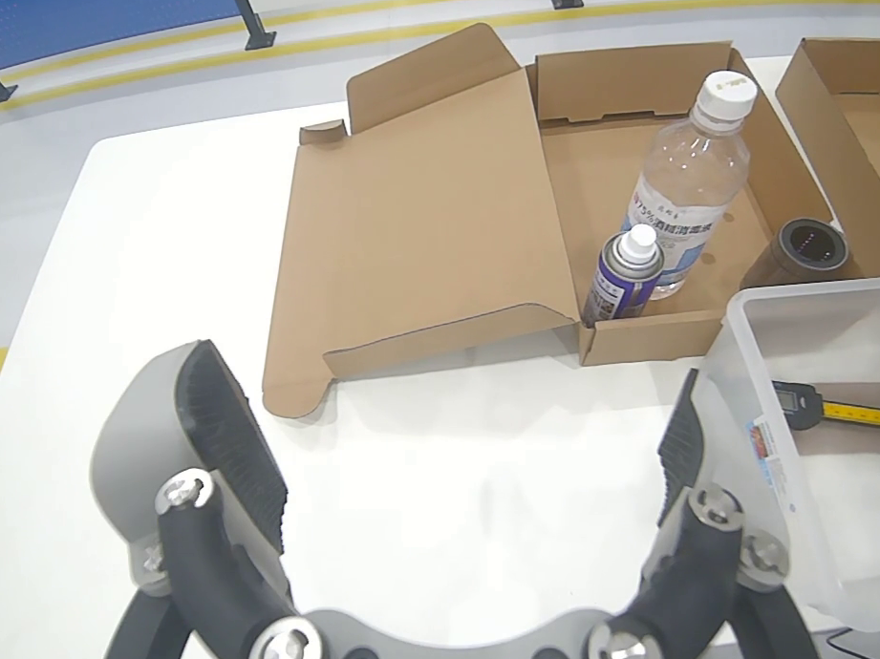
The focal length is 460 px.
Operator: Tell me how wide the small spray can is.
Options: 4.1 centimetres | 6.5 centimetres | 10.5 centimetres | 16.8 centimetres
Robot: 4.1 centimetres
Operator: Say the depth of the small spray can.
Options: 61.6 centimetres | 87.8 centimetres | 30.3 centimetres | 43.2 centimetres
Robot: 30.3 centimetres
